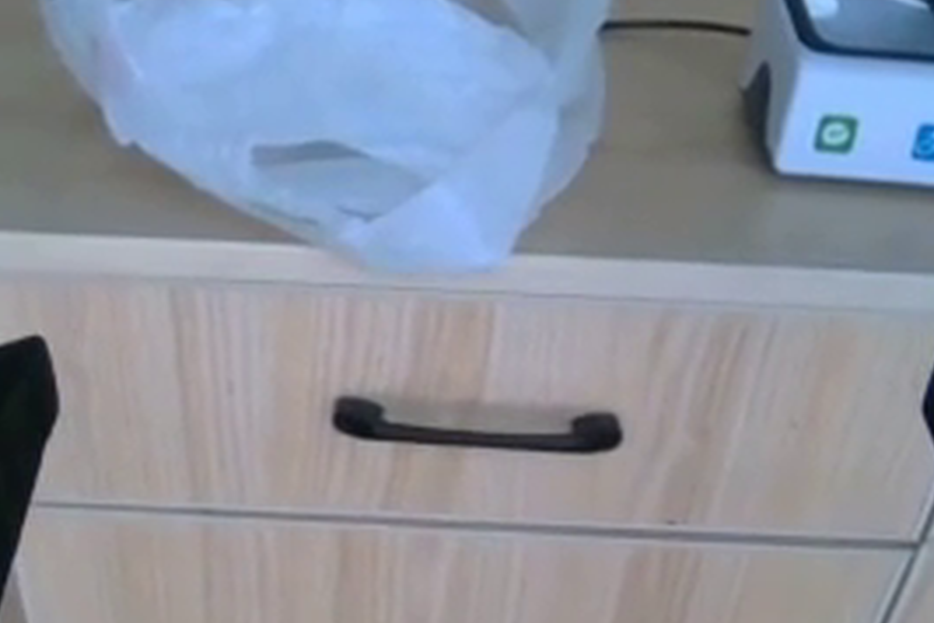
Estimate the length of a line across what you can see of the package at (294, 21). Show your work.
Actual size: about 22.7 cm
Opposite edges: (47, 21), (599, 21)
Size in pixels = 599 - 47 = 552 px
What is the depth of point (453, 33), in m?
0.43
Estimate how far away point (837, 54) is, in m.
0.52
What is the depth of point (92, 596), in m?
0.60
